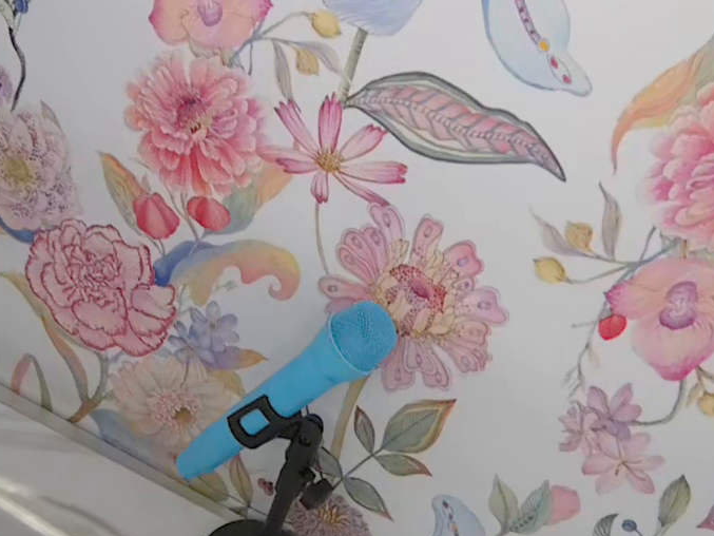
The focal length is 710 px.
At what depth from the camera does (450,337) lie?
1.886ft

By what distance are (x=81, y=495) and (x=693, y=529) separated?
0.551m

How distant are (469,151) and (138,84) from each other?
10.51 inches

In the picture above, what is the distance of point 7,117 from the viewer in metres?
0.631

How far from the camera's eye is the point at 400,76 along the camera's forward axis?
1.707 ft

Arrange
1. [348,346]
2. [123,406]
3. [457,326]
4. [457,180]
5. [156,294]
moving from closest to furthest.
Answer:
[348,346], [457,180], [457,326], [156,294], [123,406]

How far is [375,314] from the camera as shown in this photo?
508 millimetres

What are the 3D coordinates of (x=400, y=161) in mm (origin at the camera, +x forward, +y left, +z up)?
(541, -31, 70)

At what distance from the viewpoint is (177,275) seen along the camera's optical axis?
63.3 cm

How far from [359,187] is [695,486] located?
13.88 inches

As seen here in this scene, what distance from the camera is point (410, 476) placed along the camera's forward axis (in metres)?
0.633

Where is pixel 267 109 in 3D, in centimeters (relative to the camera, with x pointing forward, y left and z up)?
(55.6, 6.9, 10.9)

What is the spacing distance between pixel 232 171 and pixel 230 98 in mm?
52

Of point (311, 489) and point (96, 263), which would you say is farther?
point (96, 263)

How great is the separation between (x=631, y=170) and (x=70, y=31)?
0.437 metres

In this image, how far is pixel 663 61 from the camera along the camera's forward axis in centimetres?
47.1

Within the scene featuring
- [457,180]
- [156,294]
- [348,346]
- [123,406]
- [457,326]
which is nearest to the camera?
[348,346]

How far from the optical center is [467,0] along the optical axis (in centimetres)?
49.3

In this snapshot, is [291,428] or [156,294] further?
[156,294]

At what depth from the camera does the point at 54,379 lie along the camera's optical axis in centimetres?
72.3

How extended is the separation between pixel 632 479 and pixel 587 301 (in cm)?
15.4

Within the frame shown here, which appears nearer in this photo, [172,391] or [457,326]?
[457,326]

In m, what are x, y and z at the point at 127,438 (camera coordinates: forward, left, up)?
(0.721, 0.242, -0.168)
